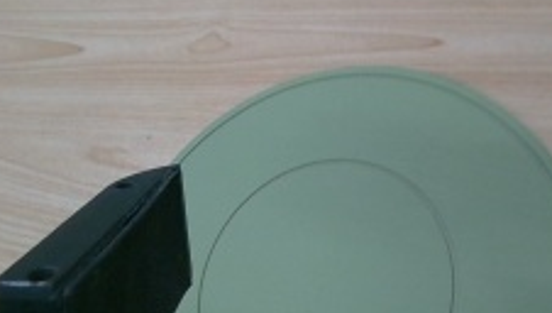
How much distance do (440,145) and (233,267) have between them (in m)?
0.08

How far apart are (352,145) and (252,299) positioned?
6.0cm

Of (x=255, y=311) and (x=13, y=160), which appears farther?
(x=13, y=160)

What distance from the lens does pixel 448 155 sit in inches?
6.61

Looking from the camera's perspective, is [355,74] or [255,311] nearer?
[255,311]

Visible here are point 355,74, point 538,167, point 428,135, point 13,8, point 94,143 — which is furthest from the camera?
point 13,8

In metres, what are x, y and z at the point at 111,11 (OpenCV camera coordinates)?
(-0.080, -0.073, 0.280)

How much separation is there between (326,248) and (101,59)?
0.512 ft

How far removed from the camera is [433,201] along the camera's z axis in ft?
0.53

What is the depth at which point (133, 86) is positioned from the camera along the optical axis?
248mm

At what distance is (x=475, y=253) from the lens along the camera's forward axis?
14.9 centimetres

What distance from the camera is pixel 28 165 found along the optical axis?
25.4 cm

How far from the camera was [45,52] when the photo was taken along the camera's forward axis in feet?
0.94

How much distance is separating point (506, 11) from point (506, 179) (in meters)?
0.07

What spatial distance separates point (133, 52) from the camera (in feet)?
0.85

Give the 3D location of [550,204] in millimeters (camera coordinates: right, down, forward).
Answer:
(81, 14, 147)

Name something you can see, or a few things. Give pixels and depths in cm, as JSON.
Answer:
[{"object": "plate", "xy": [330, 284], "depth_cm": 16.2}]

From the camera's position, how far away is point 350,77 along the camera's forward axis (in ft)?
0.65
